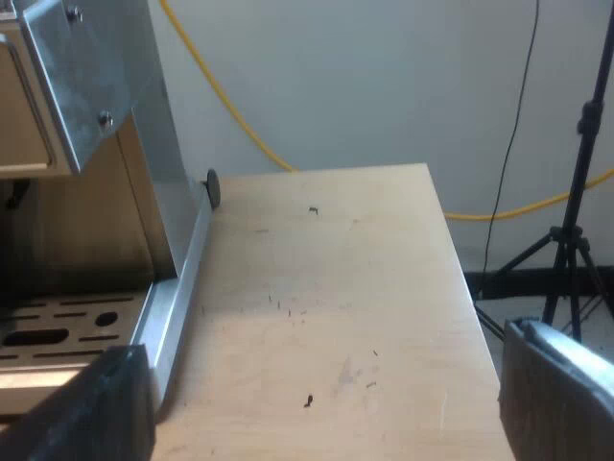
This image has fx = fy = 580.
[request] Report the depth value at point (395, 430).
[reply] 0.467 m
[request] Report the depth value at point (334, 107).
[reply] 1.236 m
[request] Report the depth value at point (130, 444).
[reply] 0.095 m
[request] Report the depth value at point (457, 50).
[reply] 1.174 m
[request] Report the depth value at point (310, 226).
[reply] 0.705 m
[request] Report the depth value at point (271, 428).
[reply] 0.476 m
